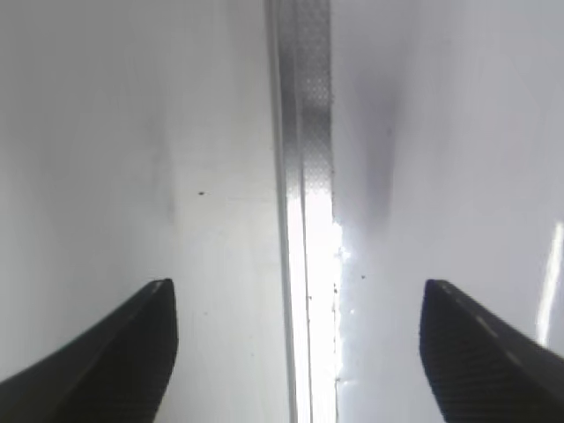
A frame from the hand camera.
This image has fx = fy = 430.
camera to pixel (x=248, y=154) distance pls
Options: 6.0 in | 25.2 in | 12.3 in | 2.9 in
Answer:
6.0 in
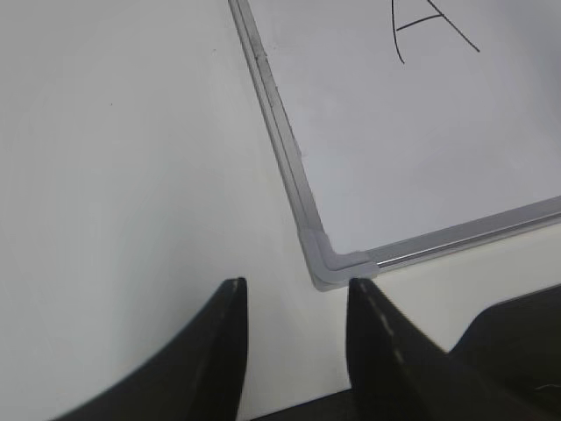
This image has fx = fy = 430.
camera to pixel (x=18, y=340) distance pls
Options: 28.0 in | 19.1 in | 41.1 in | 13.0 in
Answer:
13.0 in
